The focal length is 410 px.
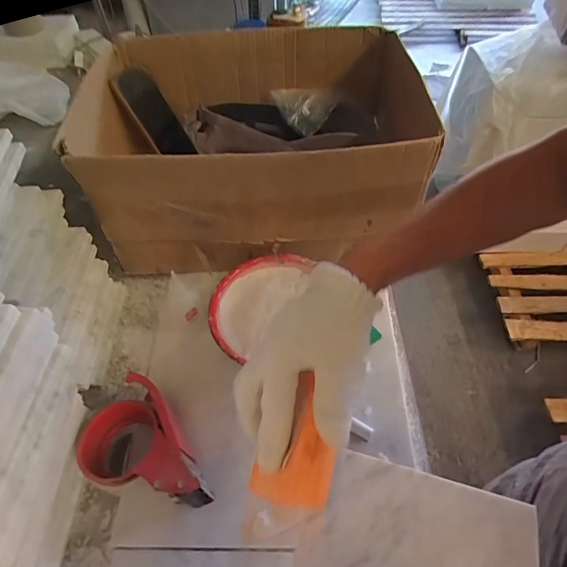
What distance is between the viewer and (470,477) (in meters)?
1.148

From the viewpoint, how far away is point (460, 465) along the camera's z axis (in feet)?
3.834

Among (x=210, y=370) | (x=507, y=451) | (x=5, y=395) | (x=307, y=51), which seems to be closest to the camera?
(x=5, y=395)

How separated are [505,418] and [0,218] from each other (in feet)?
4.320

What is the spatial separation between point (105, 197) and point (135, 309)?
0.552ft

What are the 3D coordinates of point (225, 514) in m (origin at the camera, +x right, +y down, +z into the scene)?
(-0.057, 0.228, 0.409)

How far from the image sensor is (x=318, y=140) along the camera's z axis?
58.8 cm

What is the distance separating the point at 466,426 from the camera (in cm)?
121.8

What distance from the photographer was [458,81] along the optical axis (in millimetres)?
1377

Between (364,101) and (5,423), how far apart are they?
0.823 m

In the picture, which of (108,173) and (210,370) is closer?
(108,173)

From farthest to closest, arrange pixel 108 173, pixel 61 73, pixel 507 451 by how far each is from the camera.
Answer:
pixel 507 451
pixel 61 73
pixel 108 173

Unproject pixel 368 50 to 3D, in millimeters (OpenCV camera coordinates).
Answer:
(143, -392, 698)

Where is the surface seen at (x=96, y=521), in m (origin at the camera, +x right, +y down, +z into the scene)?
(-0.188, 0.240, 0.417)

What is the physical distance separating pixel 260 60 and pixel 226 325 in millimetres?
412

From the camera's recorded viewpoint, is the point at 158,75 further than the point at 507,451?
No

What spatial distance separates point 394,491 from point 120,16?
257.9cm

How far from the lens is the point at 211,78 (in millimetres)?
672

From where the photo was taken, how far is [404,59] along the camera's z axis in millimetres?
716

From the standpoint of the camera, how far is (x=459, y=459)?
117.7 cm

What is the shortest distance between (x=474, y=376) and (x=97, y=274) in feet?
3.801

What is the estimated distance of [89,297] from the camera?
1.673 feet

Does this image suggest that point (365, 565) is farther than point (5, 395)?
Yes
